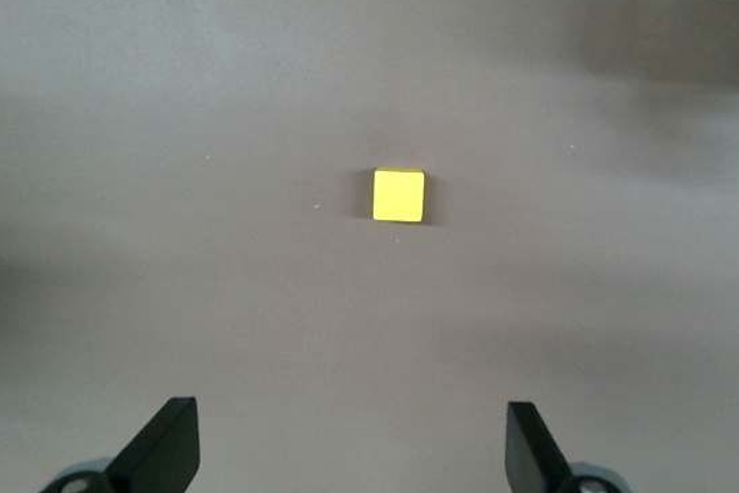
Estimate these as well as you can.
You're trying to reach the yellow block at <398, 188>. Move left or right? right
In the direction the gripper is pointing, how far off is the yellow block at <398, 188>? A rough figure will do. approx. 0.38 m
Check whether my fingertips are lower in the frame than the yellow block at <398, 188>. yes
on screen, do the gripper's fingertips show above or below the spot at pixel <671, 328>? below
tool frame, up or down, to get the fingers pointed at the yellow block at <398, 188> up
